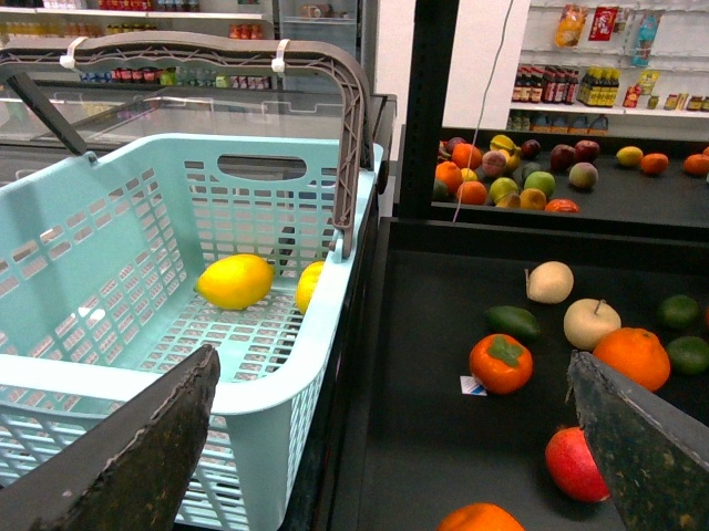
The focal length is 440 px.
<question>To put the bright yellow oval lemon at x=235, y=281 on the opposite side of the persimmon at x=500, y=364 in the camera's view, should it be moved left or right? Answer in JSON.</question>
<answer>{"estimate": "right"}</answer>
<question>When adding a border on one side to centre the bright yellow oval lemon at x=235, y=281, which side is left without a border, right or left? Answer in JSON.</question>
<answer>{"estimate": "right"}</answer>
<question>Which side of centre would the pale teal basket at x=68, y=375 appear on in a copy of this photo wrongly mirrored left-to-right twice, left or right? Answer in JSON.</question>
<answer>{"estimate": "left"}</answer>
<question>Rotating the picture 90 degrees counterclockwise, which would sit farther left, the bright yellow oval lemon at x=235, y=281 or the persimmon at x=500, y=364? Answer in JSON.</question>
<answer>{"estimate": "the bright yellow oval lemon"}</answer>
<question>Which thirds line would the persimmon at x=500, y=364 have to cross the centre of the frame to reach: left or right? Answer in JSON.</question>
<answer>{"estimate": "left"}</answer>
